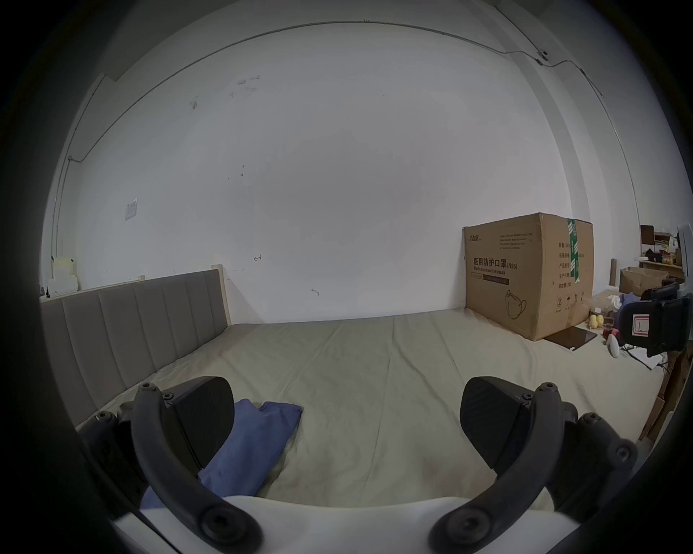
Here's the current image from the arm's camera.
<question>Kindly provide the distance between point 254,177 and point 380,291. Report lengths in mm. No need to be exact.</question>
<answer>1012</answer>
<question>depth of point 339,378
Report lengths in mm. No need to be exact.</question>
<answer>552</answer>
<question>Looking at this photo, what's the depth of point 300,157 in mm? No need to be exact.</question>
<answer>1052</answer>
